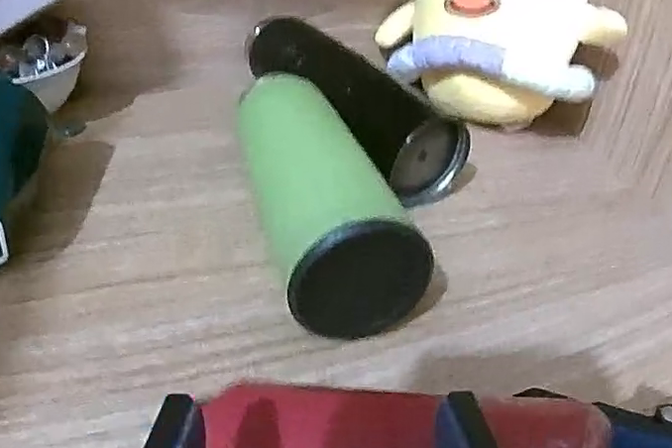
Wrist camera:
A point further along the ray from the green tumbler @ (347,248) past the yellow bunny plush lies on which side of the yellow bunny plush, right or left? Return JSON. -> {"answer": "right"}
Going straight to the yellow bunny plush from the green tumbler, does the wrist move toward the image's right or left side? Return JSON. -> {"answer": "right"}
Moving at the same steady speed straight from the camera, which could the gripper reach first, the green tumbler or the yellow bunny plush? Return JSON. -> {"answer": "the green tumbler"}
